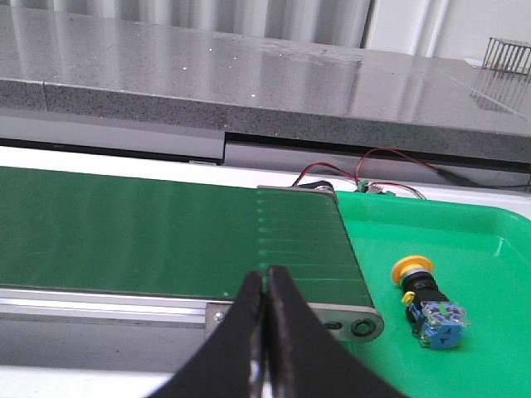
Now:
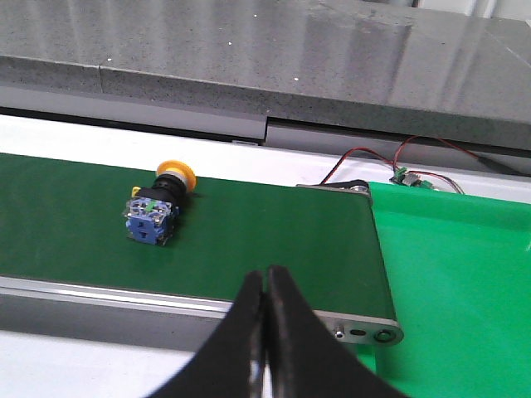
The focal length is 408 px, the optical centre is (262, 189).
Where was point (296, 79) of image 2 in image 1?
[253, 95]
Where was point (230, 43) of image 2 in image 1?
[185, 68]
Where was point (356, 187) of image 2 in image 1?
[320, 187]
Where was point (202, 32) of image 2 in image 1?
[157, 60]
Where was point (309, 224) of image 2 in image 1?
[273, 221]
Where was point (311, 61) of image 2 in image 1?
[267, 83]
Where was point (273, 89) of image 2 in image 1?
[230, 102]
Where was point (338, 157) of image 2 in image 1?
[300, 172]
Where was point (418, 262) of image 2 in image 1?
[390, 266]
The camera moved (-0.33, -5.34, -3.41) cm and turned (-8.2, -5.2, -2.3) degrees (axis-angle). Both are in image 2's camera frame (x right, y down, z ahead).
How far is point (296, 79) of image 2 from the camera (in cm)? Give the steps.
Match in image 1: (253, 95)
Lens distortion: small
Without the rotation = (253, 95) rotated by (8.2, 5.2, 2.3) degrees = (296, 31)
Shift in y = 31 - 79 = -48 px
Pixels from centre = 31 - 189 = -158 px
Depth = (focal length * move down - pixels from centre * move ahead) / shift = (408 * (-5.34) - (-158) * (-3.41)) / (-48) = (-2178.72 - 538.78) / (-48) = -2717.5 / (-48) = 56.6 cm
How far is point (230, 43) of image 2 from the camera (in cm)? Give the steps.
Match in image 1: (185, 68)
Lens distortion: small
Without the rotation = (185, 68) rotated by (8.2, 5.2, 2.3) degrees = (226, 1)
Shift in y = 1 - 43 = -42 px
Pixels from centre = 1 - 189 = -188 px
Depth = (focal length * move down - pixels from centre * move ahead) / shift = (408 * (-5.34) - (-188) * (-3.41)) / (-42) = (-2178.72 - 641.08) / (-42) = -2819.8 / (-42) = 67.1 cm
